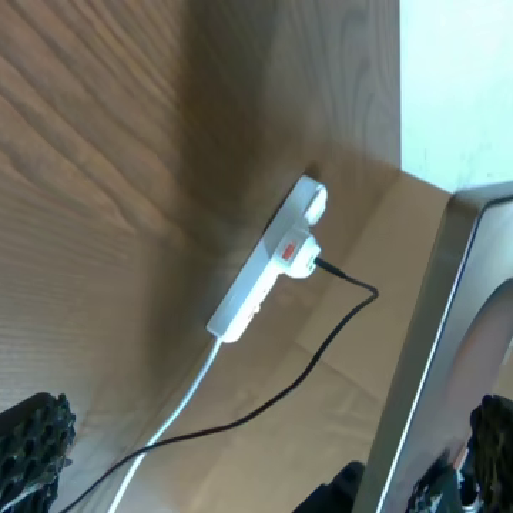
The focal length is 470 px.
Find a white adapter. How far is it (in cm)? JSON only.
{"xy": [285, 254], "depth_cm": 49.5}
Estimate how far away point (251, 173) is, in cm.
42.5
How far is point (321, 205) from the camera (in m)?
0.542
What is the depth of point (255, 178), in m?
0.436
